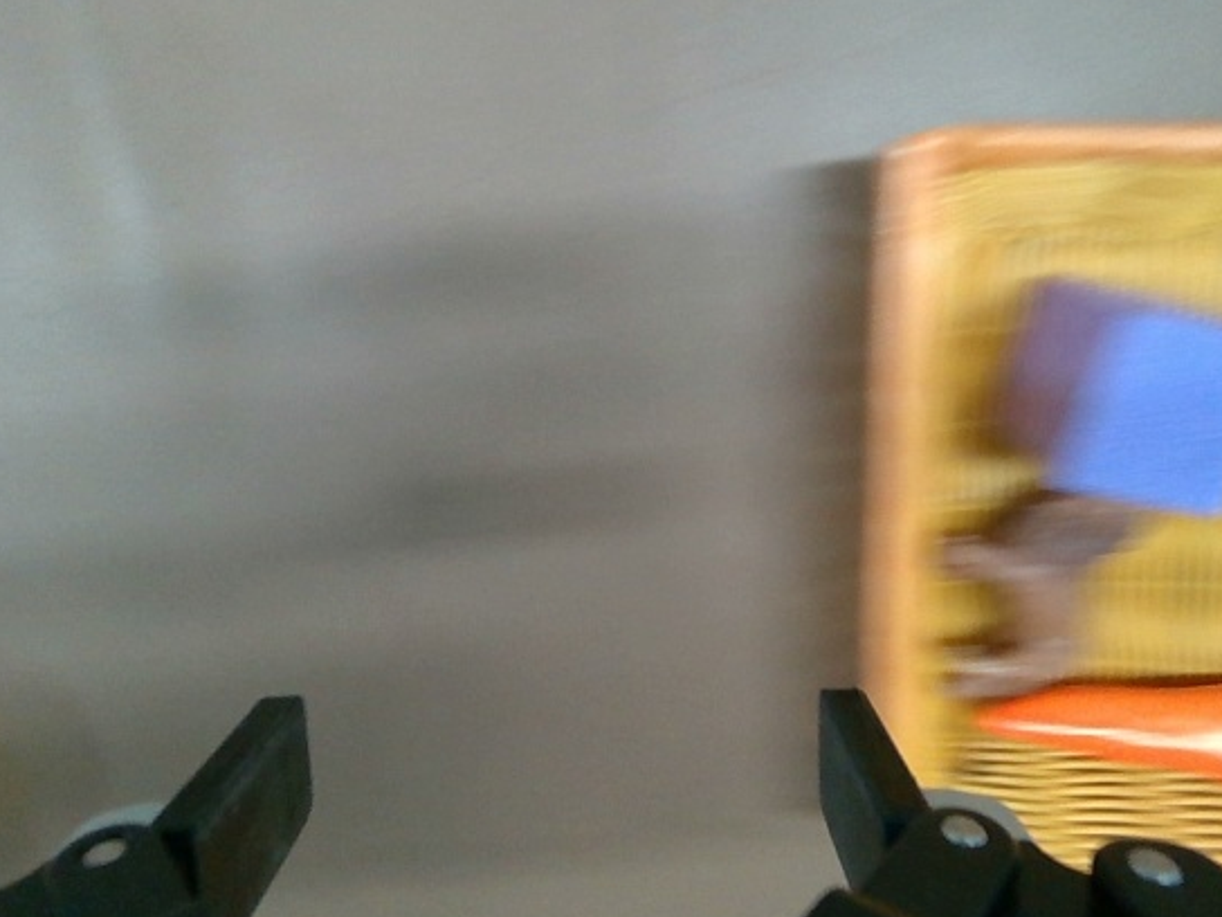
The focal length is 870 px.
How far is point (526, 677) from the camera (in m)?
0.386
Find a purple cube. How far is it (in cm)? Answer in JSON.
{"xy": [1146, 401], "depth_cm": 27.4}
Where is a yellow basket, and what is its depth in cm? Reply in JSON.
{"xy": [1207, 216], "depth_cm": 29.8}
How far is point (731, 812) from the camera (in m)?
0.390
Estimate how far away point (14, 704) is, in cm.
41.0
